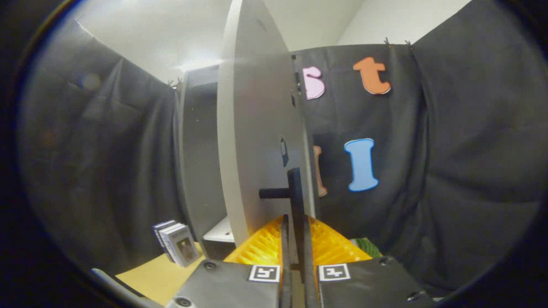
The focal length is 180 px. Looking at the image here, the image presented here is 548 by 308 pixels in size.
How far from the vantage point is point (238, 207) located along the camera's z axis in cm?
12.4

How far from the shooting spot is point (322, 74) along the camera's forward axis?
860mm

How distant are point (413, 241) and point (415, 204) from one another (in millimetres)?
258

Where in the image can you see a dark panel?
(205, 137)

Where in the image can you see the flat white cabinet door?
(252,120)

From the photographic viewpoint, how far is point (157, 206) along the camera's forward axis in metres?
0.856

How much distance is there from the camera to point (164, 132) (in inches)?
39.15

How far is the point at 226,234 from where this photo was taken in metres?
0.525

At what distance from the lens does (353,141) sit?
80.7cm

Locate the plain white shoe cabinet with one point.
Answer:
[197, 159]

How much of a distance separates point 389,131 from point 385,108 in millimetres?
140

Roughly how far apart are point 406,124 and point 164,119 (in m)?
1.401

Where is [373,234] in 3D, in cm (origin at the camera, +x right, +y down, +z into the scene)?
(50.5, 50.5, 75.9)

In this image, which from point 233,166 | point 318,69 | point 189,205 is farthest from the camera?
point 318,69

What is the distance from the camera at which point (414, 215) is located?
677 mm

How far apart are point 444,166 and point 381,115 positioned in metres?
0.434

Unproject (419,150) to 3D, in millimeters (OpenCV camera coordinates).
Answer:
(717, -7, 684)

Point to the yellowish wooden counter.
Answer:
(159,278)

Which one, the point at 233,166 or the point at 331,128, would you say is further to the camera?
the point at 331,128

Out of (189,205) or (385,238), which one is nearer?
(189,205)

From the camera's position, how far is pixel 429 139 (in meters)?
0.651
